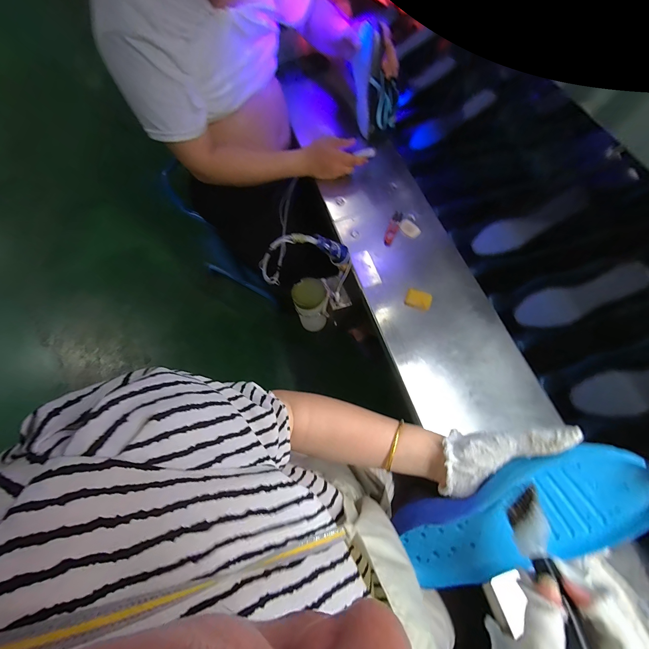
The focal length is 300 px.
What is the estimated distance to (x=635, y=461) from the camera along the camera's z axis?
0.249m

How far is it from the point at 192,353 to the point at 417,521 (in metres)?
1.358

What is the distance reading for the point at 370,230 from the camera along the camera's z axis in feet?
2.349

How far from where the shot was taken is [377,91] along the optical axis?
693 millimetres

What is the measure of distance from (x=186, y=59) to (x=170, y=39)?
3.4 centimetres

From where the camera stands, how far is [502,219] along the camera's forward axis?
29.05 inches

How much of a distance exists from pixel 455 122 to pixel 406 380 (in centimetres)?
78.1

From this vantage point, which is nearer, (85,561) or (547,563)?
(85,561)

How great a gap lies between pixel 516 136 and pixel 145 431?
1.156 meters

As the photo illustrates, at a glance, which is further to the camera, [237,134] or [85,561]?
[237,134]

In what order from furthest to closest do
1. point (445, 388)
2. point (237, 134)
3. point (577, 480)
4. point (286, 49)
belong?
point (286, 49) > point (237, 134) > point (445, 388) > point (577, 480)

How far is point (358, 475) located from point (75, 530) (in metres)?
0.429

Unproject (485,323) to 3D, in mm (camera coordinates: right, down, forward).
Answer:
(319, -1, 597)

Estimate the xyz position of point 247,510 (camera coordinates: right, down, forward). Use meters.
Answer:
(-0.041, 0.099, 0.162)

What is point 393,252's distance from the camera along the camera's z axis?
2.246 feet

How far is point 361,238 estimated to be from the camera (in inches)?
27.88

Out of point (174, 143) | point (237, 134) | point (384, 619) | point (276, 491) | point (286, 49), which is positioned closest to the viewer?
point (384, 619)

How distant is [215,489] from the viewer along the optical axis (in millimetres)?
155

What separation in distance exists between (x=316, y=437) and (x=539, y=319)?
56.9cm

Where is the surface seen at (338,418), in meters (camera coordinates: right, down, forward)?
(0.016, 0.106, 0.342)

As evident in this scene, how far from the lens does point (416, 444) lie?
33.6cm

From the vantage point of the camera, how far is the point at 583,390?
0.593 meters

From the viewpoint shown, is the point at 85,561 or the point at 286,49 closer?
the point at 85,561
